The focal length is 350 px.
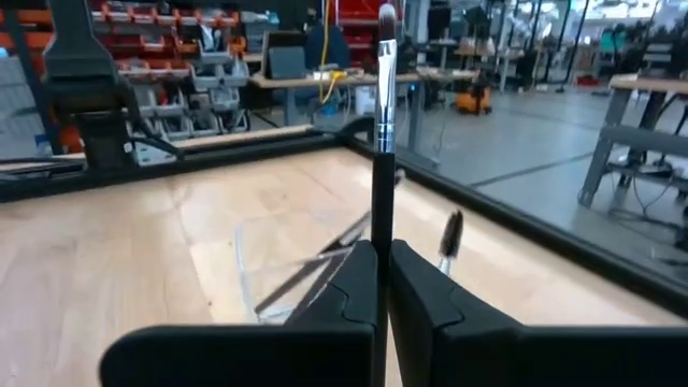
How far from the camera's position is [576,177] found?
109.06 inches

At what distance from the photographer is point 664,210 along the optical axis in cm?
224.9

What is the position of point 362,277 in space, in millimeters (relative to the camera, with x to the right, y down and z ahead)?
(4, 18, 77)

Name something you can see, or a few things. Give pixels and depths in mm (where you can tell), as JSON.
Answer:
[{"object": "single brush", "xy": [384, 129], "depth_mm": 99}, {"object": "tray", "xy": [282, 273]}]

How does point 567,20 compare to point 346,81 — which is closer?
point 346,81

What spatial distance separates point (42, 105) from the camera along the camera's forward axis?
193.5 centimetres

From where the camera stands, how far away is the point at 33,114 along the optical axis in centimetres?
199.9

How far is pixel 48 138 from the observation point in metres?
1.997

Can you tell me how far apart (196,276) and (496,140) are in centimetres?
385.8

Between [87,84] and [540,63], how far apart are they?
20.033 ft

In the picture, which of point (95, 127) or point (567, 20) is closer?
point (95, 127)

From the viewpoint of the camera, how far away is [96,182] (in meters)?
0.455

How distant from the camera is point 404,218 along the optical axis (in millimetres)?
396

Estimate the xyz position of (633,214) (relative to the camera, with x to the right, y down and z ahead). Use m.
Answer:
(1.842, 0.123, 2.208)

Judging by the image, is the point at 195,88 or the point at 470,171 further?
the point at 470,171

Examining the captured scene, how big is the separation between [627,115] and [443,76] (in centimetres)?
128.4

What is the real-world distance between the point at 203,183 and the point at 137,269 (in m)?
0.194

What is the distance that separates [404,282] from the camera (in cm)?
7.8
